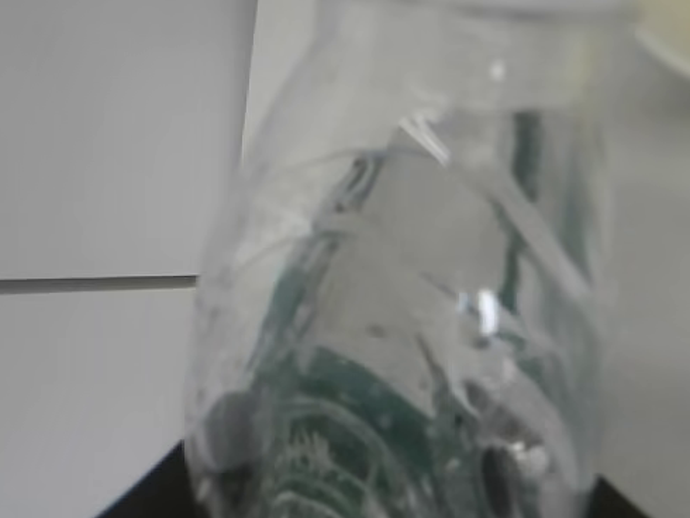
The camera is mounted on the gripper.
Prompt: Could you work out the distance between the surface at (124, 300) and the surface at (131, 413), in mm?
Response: They're about 74mm apart.

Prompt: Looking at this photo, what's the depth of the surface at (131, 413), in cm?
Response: It's about 44.1cm away.

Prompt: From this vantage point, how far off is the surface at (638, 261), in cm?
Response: 23.9cm or so.

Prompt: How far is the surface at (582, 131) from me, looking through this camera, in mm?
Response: I'd estimate 263mm.

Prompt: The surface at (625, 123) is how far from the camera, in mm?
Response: 243mm from the camera.

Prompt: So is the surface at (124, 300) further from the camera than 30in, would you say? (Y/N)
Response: N.

